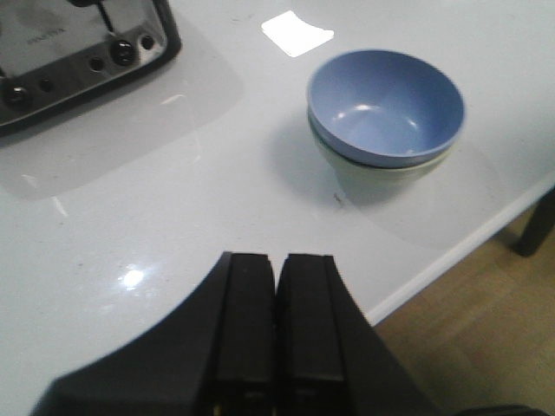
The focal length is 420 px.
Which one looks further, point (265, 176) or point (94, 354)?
point (265, 176)

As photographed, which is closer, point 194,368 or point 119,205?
point 194,368

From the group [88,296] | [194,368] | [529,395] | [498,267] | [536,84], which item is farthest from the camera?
[498,267]

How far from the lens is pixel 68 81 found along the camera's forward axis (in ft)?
1.461

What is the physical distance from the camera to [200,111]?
18.41 inches

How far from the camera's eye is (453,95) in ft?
1.193

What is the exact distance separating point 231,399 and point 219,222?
314 millimetres

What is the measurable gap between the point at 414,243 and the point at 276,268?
0.388 feet

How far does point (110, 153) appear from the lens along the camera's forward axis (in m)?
0.441

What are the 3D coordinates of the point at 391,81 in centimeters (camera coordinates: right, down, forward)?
(10.9, -10.4, 41.2)

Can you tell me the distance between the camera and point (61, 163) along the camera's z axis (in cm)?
43.8

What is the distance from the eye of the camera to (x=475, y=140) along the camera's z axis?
0.418 meters

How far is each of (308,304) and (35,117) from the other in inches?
17.75

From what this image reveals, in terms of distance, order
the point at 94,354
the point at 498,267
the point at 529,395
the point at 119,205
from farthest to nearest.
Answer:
the point at 498,267
the point at 529,395
the point at 119,205
the point at 94,354

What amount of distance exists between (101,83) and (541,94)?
18.34 inches

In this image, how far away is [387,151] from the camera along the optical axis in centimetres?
39.3

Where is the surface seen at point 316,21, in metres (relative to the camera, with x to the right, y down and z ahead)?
(0.049, -0.215, 0.549)

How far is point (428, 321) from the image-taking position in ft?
3.599

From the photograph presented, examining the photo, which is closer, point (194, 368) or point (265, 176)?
point (194, 368)

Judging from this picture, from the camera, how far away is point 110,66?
45.8 cm

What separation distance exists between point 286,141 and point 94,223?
0.198m

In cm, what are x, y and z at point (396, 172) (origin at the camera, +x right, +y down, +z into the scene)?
(9.4, -1.3, 33.8)

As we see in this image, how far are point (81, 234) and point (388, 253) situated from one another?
0.271 meters
